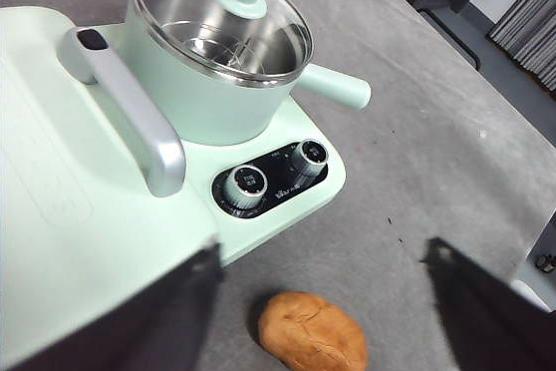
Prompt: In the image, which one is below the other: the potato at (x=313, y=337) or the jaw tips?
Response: The potato at (x=313, y=337).

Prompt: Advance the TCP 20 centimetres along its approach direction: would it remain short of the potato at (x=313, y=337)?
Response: No.

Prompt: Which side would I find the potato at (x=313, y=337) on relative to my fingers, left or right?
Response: left

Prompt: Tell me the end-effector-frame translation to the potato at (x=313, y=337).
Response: Left by 1.0 centimetres, down by 19.1 centimetres, forward by 17.1 centimetres.

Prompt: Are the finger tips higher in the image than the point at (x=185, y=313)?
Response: Yes.

